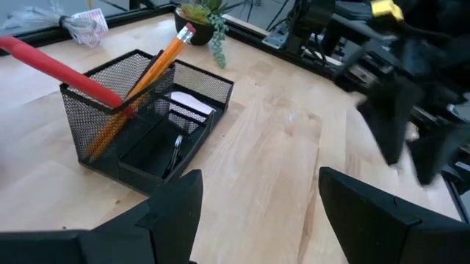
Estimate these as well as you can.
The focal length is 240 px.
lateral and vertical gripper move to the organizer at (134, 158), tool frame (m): left: 0.127, down: 0.063
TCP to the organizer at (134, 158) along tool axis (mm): 147
